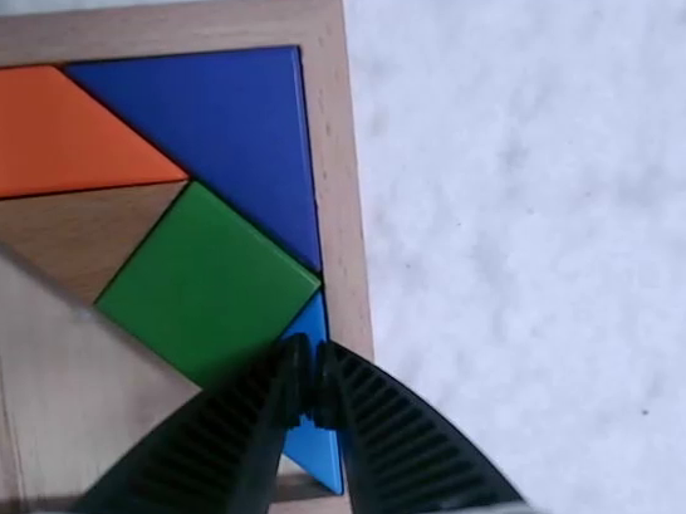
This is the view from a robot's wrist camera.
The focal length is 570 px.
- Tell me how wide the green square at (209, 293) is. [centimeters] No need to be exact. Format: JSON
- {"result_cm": 3}
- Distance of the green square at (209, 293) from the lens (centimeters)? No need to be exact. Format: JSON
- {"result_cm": 13}
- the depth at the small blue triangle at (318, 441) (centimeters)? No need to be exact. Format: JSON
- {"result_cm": 14}
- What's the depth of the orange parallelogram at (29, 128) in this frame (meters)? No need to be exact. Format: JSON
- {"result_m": 0.12}
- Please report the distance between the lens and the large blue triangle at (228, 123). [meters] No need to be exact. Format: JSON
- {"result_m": 0.12}
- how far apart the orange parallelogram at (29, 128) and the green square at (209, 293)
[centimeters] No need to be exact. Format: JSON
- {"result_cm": 5}
